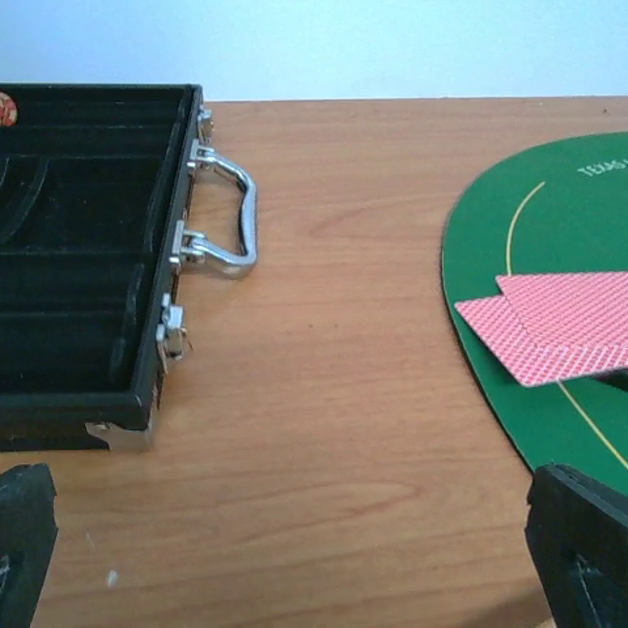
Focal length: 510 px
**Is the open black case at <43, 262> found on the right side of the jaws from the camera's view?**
no

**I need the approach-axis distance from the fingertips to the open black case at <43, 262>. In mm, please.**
About 150 mm.

